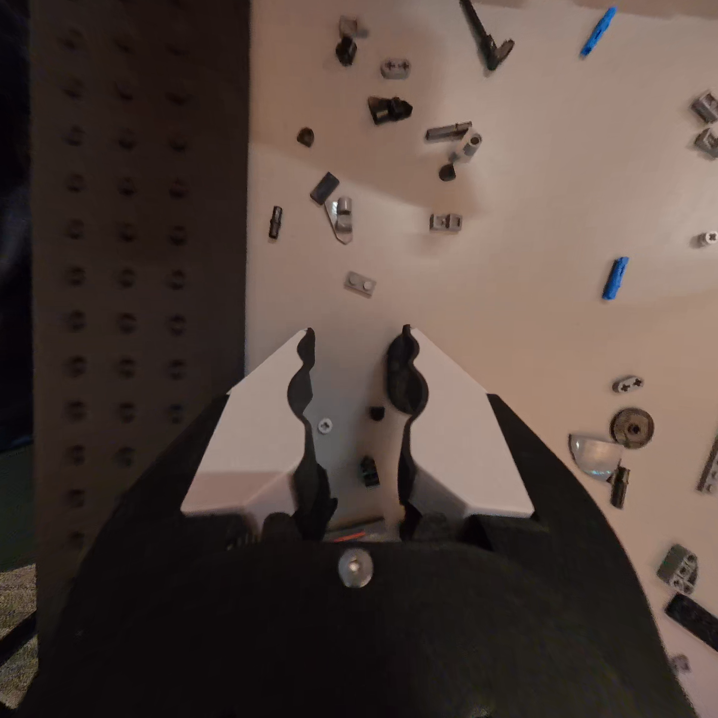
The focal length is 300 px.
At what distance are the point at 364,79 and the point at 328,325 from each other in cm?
13.4

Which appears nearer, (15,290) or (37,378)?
(37,378)

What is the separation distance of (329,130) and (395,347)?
123 millimetres

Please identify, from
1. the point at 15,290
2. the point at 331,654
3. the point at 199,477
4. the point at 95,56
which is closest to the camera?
the point at 331,654

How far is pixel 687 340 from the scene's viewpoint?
6.85 inches

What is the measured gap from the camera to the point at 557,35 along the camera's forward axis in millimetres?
165

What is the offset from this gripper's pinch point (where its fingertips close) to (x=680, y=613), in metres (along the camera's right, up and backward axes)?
(0.185, -0.162, -0.022)

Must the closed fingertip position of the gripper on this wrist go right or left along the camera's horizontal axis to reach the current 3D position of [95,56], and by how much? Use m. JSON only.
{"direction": "left", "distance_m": 0.122}

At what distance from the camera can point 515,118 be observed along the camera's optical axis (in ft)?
0.546

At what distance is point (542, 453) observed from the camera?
0.243 feet

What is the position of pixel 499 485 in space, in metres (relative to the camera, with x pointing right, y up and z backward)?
(0.031, -0.028, -0.066)

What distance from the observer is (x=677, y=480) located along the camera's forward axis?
0.177 m

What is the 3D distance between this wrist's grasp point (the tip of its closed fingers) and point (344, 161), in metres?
0.094

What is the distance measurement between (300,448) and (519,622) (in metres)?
0.051

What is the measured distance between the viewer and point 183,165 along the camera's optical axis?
143 millimetres

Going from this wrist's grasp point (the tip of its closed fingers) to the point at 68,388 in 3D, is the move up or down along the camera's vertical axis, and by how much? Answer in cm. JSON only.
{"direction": "down", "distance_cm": 2.9}

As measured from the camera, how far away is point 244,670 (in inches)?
1.54

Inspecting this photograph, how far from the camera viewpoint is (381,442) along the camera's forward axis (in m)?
0.171

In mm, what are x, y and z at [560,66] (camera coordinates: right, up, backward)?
(111, 161, -166)

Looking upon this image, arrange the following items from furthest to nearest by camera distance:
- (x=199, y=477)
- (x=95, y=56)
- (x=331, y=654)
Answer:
(x=95, y=56) > (x=199, y=477) > (x=331, y=654)

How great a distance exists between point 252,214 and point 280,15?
0.105 meters

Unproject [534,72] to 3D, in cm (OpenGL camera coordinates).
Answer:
(9.7, 15.8, -16.6)

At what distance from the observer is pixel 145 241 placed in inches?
5.63

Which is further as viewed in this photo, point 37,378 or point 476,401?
point 37,378

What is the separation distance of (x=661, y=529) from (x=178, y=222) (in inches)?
12.36

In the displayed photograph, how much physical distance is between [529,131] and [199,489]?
22.6 cm
